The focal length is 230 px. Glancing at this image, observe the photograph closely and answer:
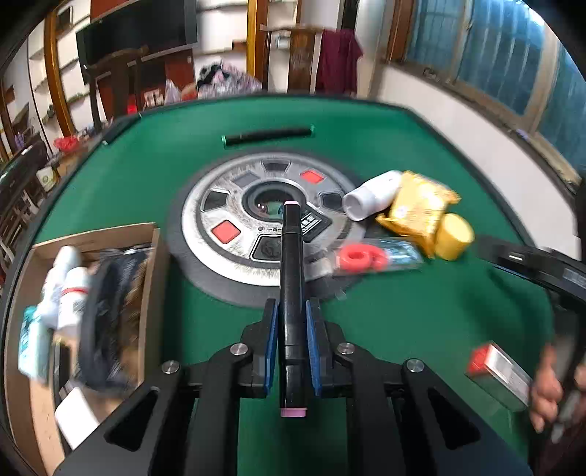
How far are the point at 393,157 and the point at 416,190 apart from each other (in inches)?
5.55

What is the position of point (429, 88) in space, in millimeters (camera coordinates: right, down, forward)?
(896, -1041, 1000)

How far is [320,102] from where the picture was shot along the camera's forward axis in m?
0.449

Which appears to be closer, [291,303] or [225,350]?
[225,350]

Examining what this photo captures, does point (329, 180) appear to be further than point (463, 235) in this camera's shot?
Yes

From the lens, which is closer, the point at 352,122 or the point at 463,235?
the point at 463,235

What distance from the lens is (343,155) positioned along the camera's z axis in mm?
293

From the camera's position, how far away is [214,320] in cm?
14.9

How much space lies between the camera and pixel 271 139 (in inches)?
12.22

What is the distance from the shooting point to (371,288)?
0.172 metres

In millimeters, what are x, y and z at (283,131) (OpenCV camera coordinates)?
(-14, -175, 314)

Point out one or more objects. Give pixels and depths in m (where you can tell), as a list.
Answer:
- green table (421, 314): 0.158 m
- windows (487, 55)

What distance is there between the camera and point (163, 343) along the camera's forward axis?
0.134 metres

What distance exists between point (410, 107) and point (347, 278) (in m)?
1.693

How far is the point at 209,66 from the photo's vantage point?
122.3 cm

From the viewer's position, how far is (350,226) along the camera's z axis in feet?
0.684

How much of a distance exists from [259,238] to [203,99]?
19.05 inches

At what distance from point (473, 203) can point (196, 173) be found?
0.401 m
